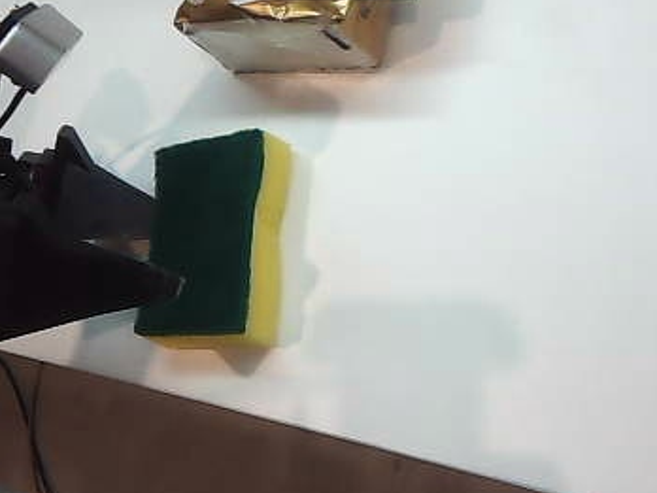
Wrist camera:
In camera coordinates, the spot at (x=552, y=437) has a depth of 13.2 inches.
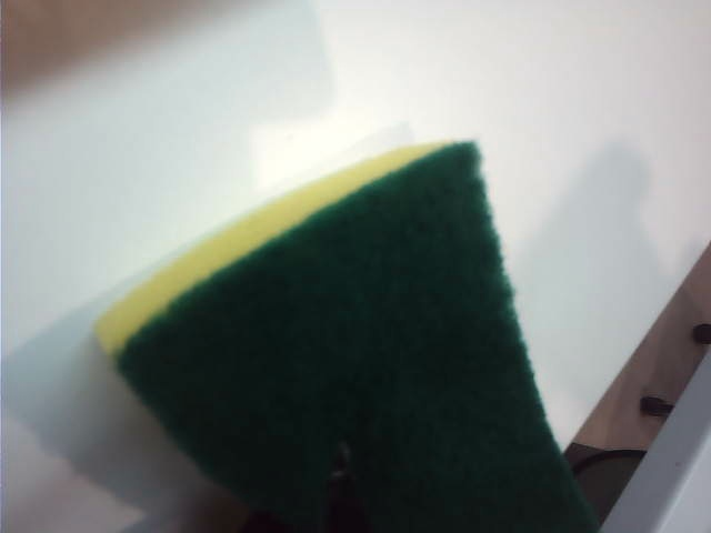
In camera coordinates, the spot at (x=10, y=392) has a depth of 3.1 inches.
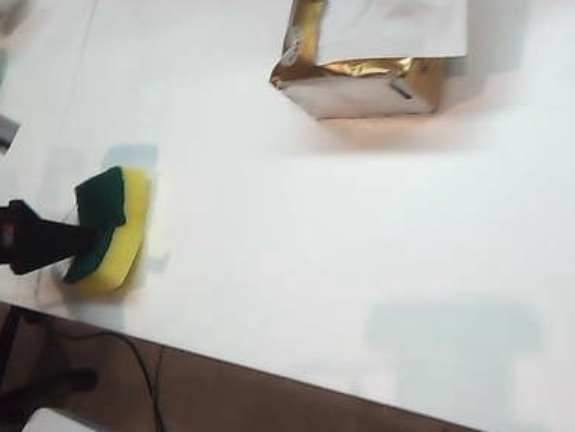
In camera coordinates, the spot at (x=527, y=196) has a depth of 14.4 inches.
